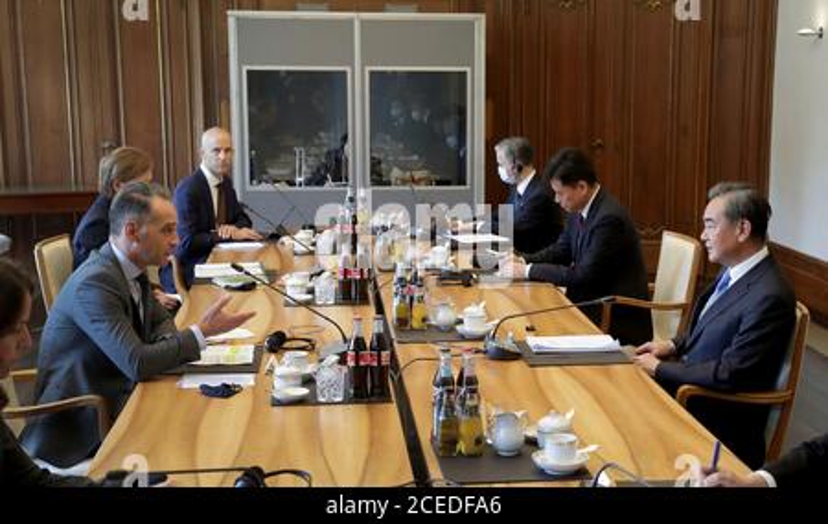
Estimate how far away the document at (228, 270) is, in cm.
426.6
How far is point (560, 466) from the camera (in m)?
1.981
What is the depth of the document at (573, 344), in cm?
298.0
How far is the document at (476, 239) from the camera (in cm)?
503.9
